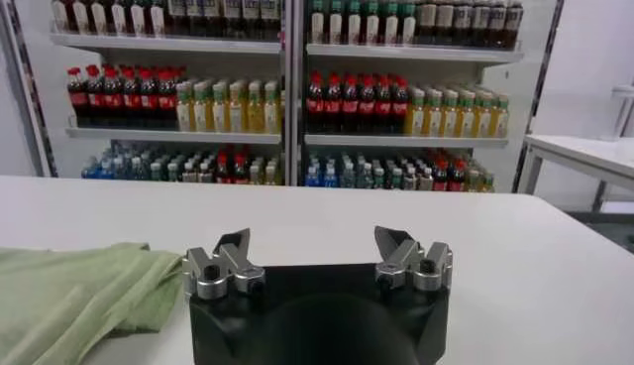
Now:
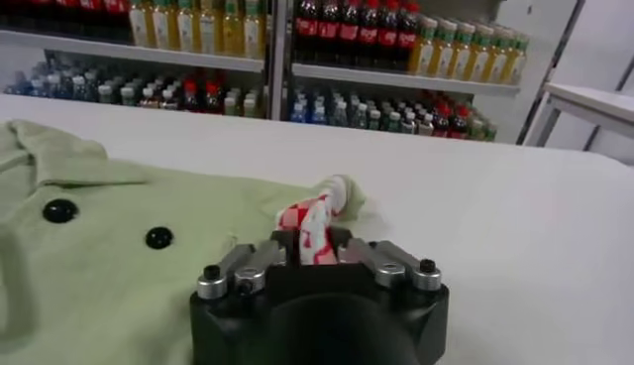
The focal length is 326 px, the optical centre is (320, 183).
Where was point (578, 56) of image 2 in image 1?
[570, 103]
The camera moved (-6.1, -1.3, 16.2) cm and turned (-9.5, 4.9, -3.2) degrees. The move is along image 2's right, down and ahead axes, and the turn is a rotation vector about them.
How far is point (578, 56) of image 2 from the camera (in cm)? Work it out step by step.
Match in image 1: (570, 103)
Lens distortion: small
Corrected for the turn = (570, 103) rotated by (9.5, -4.9, 3.2) degrees = (545, 63)
Shift in x = 545 - 578 = -33 px
Pixels from centre = 545 - 320 = 225 px
Depth = (focal length * move right - pixels from centre * move ahead) / shift = (326 * (-6.1) - 225 * 16.2) / (-33) = (-1988.6 - 3645) / (-33) = -5633.6 / (-33) = 170.7 cm
